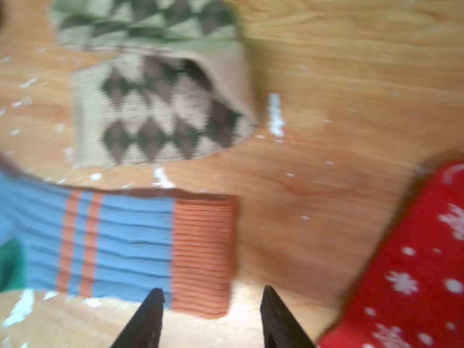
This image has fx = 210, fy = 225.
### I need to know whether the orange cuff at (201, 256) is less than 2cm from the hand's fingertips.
no

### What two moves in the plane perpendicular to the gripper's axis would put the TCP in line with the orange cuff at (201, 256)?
left: 0.9cm, down: 2.0cm

